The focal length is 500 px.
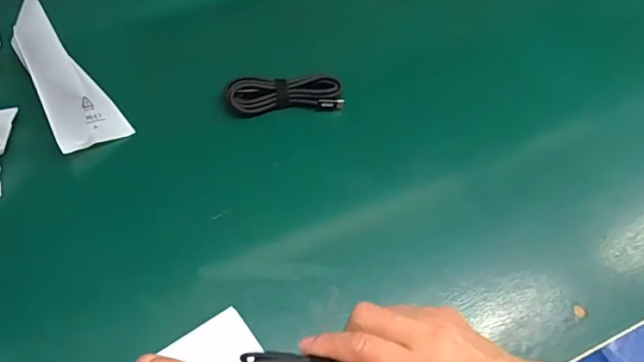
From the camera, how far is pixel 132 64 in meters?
0.645

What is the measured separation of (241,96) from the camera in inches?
18.20

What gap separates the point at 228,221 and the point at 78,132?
0.490 ft

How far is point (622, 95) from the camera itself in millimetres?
676

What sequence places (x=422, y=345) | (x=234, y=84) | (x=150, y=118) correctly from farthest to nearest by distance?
(x=150, y=118), (x=234, y=84), (x=422, y=345)

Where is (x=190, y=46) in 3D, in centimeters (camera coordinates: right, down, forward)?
(-18.1, -18.6, 67.5)

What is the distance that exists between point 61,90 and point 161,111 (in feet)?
0.782

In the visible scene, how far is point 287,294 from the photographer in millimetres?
383

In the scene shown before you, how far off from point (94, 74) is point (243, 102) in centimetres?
28.2

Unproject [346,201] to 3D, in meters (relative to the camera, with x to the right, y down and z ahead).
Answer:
(0.020, 0.018, 0.438)

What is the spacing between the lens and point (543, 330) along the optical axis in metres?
0.406

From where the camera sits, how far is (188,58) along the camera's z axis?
2.209 ft

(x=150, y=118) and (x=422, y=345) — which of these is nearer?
(x=422, y=345)

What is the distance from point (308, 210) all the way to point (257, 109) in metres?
0.109

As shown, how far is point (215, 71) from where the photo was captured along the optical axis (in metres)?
0.687

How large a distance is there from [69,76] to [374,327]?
33.6cm

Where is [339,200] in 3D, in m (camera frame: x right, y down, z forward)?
(0.014, 0.017, 0.437)

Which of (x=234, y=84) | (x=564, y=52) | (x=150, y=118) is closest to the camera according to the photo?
(x=234, y=84)

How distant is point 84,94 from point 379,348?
1.057 feet

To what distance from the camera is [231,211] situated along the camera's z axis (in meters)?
0.415

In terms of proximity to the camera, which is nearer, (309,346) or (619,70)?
(309,346)

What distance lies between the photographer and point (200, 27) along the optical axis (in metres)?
0.679

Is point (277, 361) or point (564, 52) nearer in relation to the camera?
point (277, 361)
